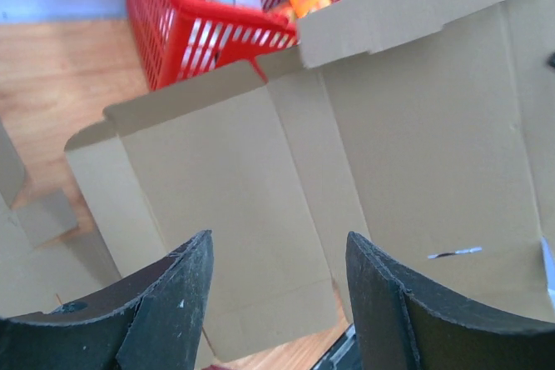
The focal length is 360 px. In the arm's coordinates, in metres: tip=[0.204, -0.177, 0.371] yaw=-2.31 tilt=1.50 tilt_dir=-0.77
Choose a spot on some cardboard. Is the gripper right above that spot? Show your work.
Cardboard: at (418, 143)
Spot straight below the gripper: (137, 368)
Error right in the picture ≈ 0.192 m
Error up in the picture ≈ 0.184 m
Picture right, in the arm's axes = (cos(yaw), sin(yaw)) = (cos(-2.31), sin(-2.31)) = (-0.674, -0.739)
Picture up, in the arm's axes = (-sin(yaw), cos(yaw)) = (0.739, -0.674)
Move = error right × picture right + error up × picture up = 0.192 × (-0.674, -0.739) + 0.184 × (0.739, -0.674) = (0.007, -0.266) m
Target = tip + move = (0.204, -0.177) + (0.007, -0.266) = (0.211, -0.443) m
Length of the move = √(0.007² + (-0.266)²) = 0.266 m
Lined up (within 0.02 m)? 0.266 ≥ 0.02, so no
